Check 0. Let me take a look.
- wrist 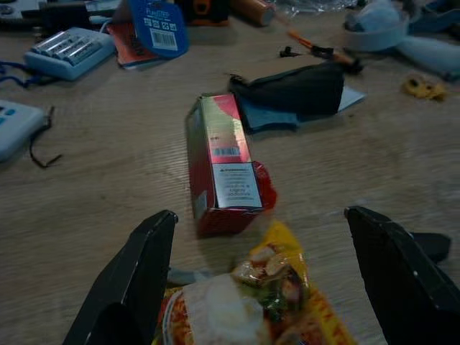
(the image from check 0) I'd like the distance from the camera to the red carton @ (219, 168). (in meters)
0.202 meters.

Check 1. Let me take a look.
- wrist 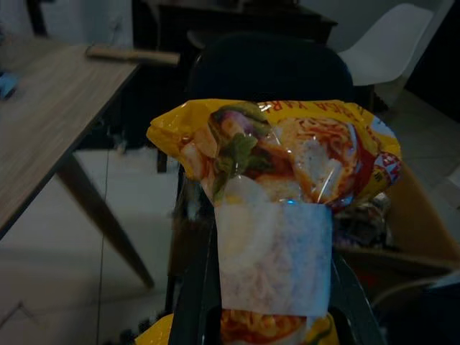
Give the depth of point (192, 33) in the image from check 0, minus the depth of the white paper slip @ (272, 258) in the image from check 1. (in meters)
0.353 meters.

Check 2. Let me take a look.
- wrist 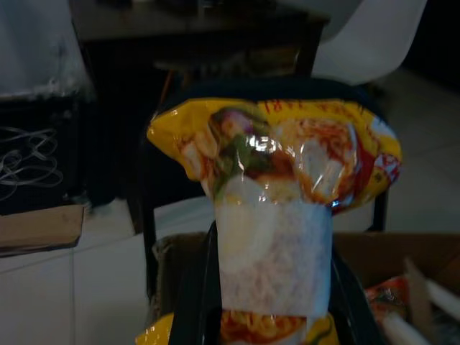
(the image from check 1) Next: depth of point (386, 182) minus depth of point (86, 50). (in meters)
-0.409 meters.

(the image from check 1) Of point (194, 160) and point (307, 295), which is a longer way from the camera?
Point (194, 160).

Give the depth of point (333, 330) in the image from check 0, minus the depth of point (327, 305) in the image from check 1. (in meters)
0.063 meters.

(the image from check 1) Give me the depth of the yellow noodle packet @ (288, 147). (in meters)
0.068 meters.

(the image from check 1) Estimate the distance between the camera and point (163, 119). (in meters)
0.092 meters.

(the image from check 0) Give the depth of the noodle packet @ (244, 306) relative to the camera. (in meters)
0.125 meters.

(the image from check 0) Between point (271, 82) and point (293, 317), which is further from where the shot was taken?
Point (271, 82).

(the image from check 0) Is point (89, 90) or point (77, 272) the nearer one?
Point (77, 272).

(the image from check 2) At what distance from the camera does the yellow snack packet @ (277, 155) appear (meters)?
0.067 meters.

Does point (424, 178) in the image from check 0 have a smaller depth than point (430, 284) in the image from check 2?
Yes.

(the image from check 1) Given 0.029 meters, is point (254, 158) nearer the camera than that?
No.

